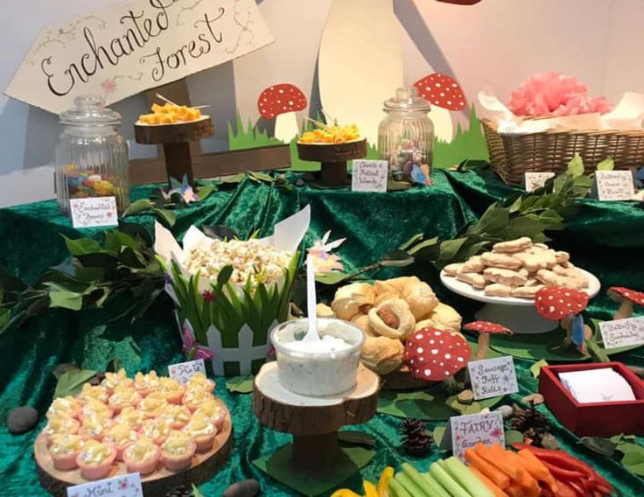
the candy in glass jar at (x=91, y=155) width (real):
13 cm.
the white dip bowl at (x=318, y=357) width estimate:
11 cm.
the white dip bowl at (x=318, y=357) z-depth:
138 cm.
